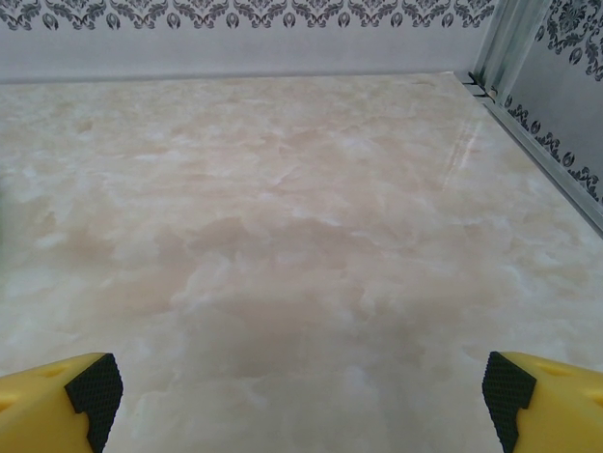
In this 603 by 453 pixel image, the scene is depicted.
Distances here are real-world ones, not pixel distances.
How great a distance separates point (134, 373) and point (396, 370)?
4.99 inches

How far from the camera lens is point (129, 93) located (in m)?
0.368

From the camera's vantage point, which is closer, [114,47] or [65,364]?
[65,364]

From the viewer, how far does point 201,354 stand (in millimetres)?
188

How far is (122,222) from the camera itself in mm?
249

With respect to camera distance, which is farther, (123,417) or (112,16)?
(112,16)

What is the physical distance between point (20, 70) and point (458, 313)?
1.520ft

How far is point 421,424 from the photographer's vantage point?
0.169m

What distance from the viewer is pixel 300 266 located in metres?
0.230

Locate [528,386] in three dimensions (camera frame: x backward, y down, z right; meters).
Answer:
(-0.077, 0.033, 0.047)

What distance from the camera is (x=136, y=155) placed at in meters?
0.299

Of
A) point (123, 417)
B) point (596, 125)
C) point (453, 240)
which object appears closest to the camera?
point (123, 417)

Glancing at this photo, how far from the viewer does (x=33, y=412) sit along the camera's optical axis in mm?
66

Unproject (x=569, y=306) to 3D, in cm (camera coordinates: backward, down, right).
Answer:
(-21.6, 4.6, 15.5)

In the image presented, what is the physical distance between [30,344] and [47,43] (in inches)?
12.89

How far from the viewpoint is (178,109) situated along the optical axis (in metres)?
0.350

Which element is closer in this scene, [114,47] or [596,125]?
[596,125]

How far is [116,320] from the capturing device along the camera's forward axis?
0.655 ft

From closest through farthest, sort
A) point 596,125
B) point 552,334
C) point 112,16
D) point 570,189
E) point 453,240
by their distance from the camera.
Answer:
1. point 552,334
2. point 453,240
3. point 570,189
4. point 596,125
5. point 112,16

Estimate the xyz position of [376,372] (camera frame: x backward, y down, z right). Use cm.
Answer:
(-18.5, 7.2, 3.7)

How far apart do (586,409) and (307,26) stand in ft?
1.382

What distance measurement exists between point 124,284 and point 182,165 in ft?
0.367

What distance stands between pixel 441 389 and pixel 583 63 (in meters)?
0.352
